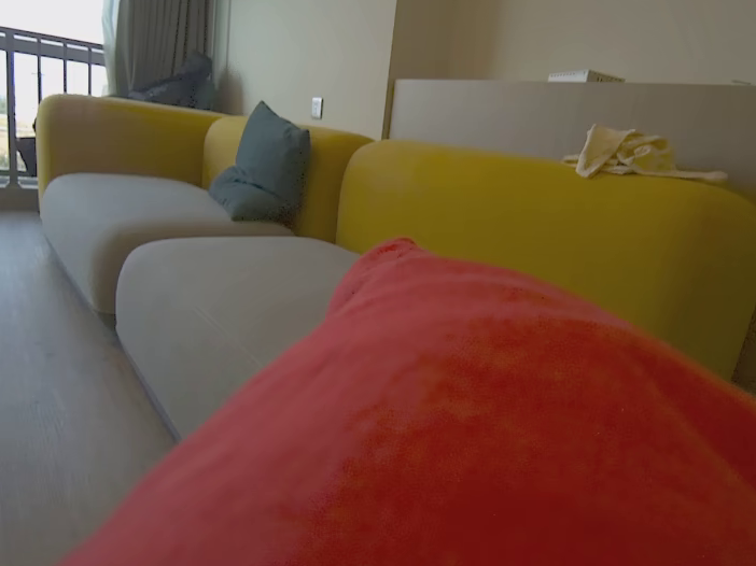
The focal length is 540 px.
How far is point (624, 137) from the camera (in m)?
1.021
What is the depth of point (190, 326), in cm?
89.4
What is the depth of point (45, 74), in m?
2.837
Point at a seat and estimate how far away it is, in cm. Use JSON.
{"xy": [220, 307], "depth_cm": 91.4}
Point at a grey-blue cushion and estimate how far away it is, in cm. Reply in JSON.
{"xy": [263, 165], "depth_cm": 163.7}
